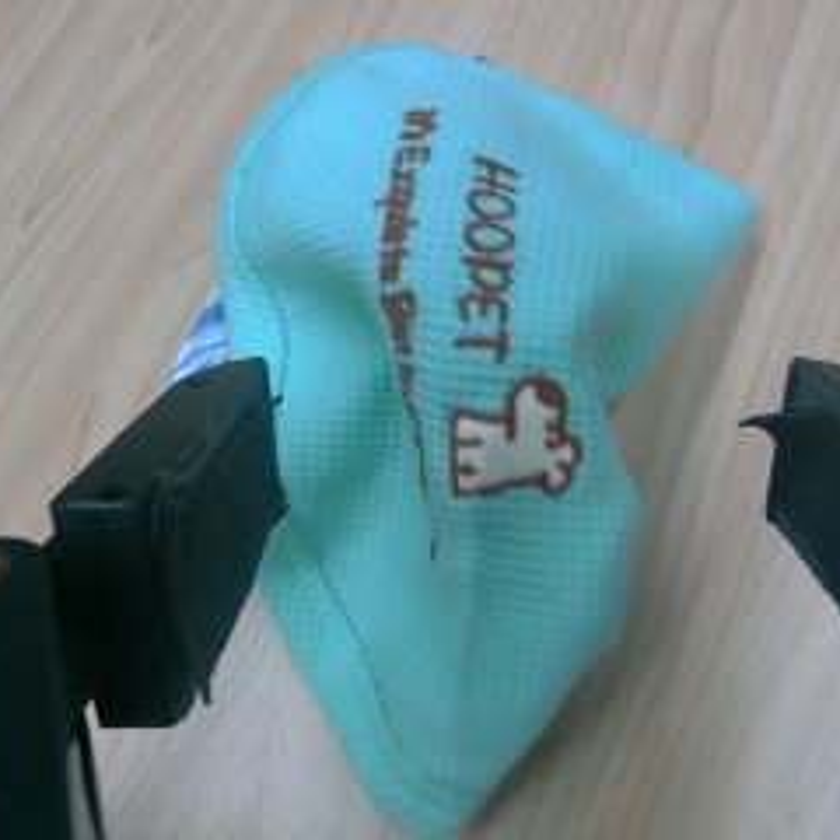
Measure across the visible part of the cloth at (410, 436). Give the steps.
Actual size ≈ 14.7 cm
Edges: (323, 704), (526, 85)
Size in pixels = √((526 − 323)² + (704 − 85)²) = 651 px
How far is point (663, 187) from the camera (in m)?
0.176
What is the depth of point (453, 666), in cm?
14.7
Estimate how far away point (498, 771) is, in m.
0.149
